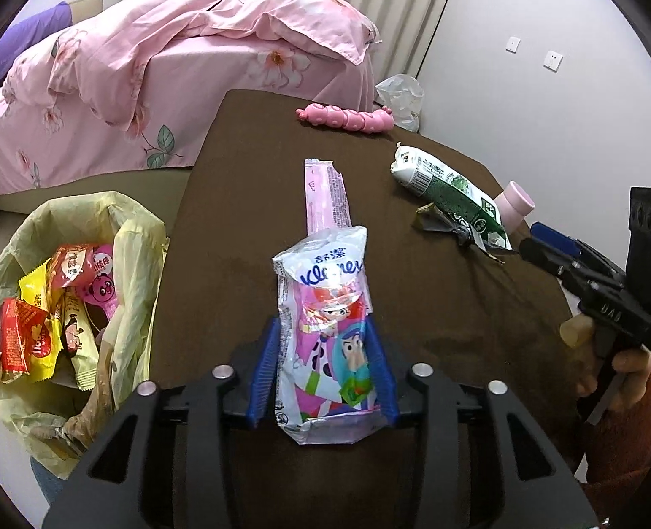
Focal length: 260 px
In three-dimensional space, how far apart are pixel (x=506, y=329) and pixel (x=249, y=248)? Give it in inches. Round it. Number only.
9
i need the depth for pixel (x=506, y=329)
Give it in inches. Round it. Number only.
8
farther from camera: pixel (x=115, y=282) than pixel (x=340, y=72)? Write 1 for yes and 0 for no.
0
